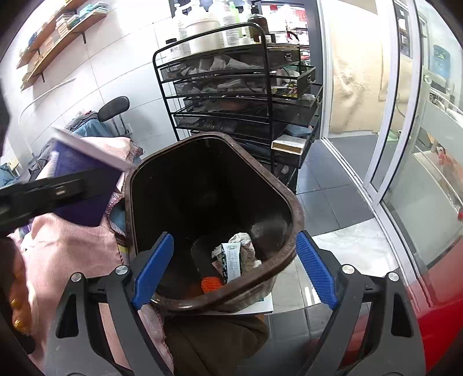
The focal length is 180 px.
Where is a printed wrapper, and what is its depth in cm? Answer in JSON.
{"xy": [231, 260], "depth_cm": 37.6}
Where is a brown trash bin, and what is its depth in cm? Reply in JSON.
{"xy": [292, 202], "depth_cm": 19.4}
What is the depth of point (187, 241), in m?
0.495
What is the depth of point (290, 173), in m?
0.713
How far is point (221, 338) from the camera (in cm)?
30.0
